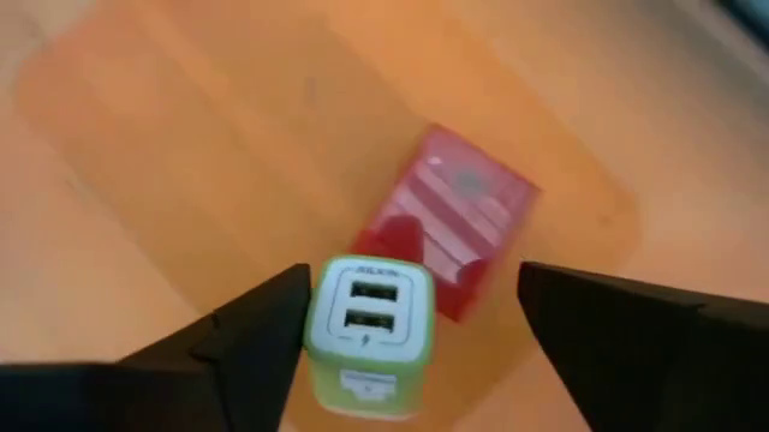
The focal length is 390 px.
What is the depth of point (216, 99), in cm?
16.6
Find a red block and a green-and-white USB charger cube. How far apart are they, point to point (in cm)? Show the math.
Red block: pixel (463, 222), depth ≈ 13.8 cm
Green-and-white USB charger cube: pixel (363, 330), depth ≈ 9.1 cm
Gap across the image ≈ 4.1 cm
Depth gap = 13.8 - 9.1 = 4.7 cm
Total distance = sqrt(gap across the image^2 + depth gap^2) = sqrt(4.1^2 + 4.7^2) = 6.2 cm
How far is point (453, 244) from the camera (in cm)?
13.8
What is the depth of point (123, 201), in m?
0.162
